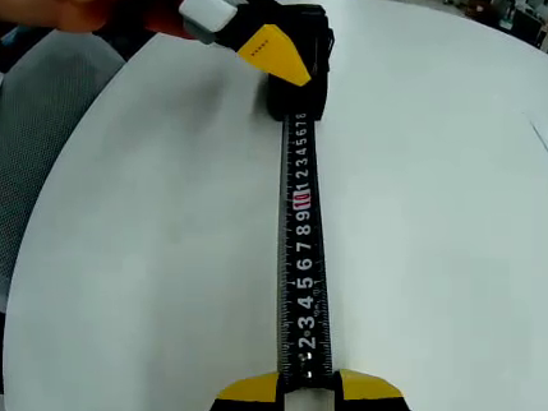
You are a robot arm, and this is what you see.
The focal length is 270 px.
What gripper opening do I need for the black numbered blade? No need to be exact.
about 2cm
